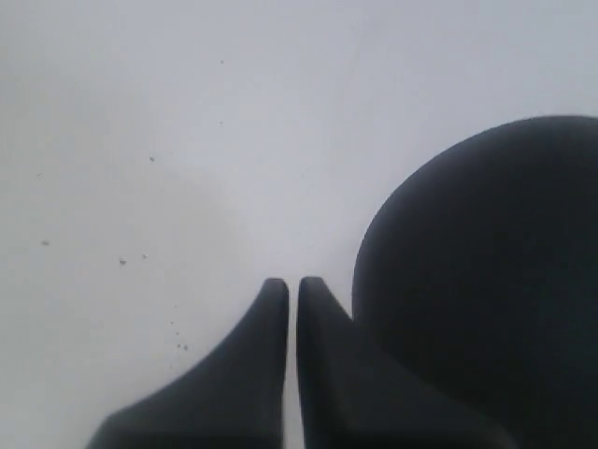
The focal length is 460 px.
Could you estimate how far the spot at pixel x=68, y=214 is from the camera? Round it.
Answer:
The camera is 65 centimetres from the spot at pixel x=68, y=214.
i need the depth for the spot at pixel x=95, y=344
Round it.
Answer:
I'd estimate 62 centimetres.
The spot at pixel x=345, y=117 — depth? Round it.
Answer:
69 centimetres, roughly.
